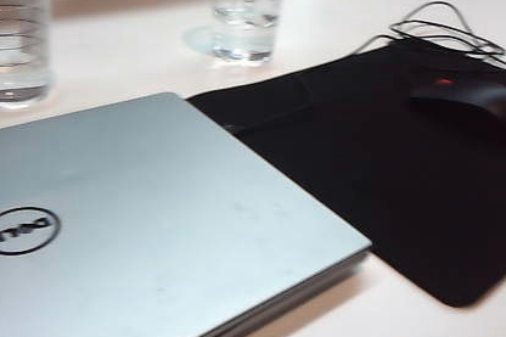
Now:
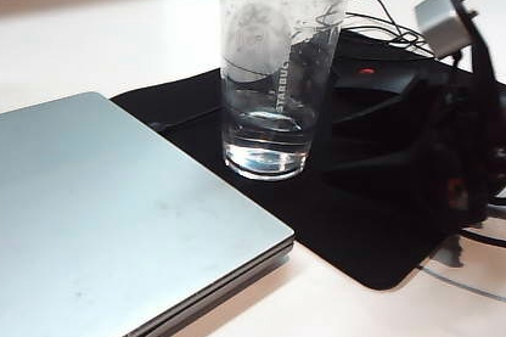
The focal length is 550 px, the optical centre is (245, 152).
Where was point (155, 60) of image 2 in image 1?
[227, 63]
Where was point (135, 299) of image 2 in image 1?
[213, 299]
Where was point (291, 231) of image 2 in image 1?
[368, 242]
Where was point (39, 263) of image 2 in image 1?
[121, 256]
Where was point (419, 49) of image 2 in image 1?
[496, 61]
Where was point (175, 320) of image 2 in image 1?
[251, 323]
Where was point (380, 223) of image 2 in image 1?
[458, 239]
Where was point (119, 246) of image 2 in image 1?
[197, 245]
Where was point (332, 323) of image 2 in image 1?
out of view
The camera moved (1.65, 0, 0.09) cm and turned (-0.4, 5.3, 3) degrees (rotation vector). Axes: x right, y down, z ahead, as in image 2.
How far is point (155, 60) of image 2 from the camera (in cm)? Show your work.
Match in image 1: (227, 63)
Lens distortion: small
With the camera's turn undone = (227, 63) rotated by (0.4, -5.3, -3) degrees = (171, 61)
Shift in x = 171 - 155 = 16 px
Pixels from centre = 171 - 245 = -74 px
Depth = (focal length * move right - pixels from centre * move ahead) / shift = (550 * 1.65 - (-74) * 0.09) / 16 = (907.5 - (-6.66)) / 16 = 914.16 / 16 = 57.1 cm
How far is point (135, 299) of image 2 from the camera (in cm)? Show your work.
Match in image 1: (213, 299)
Lens distortion: small
With the camera's turn undone = (213, 299) rotated by (0.4, -5.3, -3) degrees = (169, 299)
Shift in x = 169 - 135 = 34 px
Pixels from centre = 169 - 245 = -76 px
Depth = (focal length * move right - pixels from centre * move ahead) / shift = (550 * 1.65 - (-76) * 0.09) / 34 = (907.5 - (-6.84)) / 34 = 914.34 / 34 = 26.9 cm
